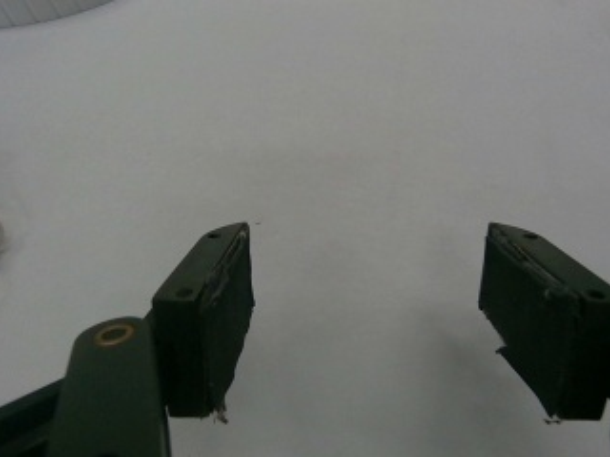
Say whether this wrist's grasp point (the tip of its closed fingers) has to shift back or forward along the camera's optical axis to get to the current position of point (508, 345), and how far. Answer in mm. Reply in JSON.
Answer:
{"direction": "back", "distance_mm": 29}

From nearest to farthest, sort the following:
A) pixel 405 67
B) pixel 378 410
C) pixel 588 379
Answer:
pixel 588 379, pixel 378 410, pixel 405 67

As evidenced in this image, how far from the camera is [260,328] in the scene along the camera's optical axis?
12.2cm

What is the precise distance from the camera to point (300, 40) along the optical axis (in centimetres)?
19.4

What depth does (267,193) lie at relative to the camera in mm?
148

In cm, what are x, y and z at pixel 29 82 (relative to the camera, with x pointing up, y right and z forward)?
(6.2, -11.7, 18.3)

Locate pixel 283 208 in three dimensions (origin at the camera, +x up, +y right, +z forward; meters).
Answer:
(0.007, -0.007, 0.144)

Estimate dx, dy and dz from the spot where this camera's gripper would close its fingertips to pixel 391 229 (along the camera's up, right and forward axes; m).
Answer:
(0.006, 0.013, 0.027)

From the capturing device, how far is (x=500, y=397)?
4.31 inches

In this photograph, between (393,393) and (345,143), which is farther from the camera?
(345,143)

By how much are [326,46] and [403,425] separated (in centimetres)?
16.1

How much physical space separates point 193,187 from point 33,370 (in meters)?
0.072

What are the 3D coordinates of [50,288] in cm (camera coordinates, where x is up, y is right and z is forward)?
(-1.8, -7.8, 13.1)

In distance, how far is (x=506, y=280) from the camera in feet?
0.272

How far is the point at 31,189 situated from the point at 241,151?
0.074m

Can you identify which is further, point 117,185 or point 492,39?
point 492,39

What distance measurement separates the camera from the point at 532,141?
0.516 ft

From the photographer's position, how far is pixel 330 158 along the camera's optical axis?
0.509 feet

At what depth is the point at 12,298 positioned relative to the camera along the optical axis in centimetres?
13.0

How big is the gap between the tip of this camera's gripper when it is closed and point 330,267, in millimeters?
22

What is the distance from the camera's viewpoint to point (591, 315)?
0.203 ft

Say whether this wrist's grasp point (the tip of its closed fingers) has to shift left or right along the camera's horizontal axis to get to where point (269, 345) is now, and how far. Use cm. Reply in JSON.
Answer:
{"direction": "left", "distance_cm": 2.6}

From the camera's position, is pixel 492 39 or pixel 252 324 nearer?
pixel 252 324

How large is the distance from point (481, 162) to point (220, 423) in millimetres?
124

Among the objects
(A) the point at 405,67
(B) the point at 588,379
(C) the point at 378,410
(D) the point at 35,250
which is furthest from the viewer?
(A) the point at 405,67

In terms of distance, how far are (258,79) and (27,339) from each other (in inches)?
5.00

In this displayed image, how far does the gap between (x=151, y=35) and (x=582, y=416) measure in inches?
8.48
